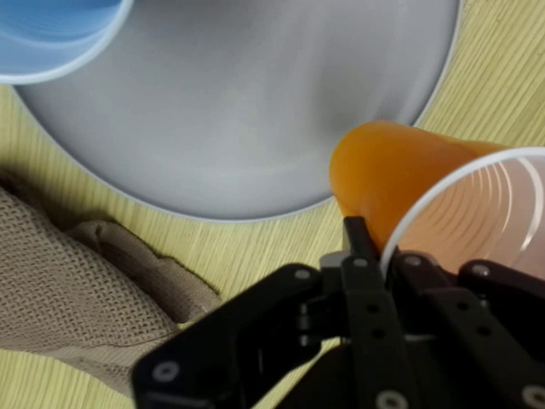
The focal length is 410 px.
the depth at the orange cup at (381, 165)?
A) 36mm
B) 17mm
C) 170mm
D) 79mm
C
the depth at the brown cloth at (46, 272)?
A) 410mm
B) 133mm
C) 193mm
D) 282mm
D
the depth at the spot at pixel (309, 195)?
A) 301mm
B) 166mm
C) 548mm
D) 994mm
A
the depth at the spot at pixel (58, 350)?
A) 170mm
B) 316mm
B
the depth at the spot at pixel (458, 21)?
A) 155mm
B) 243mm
B
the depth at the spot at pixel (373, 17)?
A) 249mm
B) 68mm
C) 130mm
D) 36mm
A
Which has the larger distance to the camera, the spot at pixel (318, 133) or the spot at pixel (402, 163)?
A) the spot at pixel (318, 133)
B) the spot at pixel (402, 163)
A
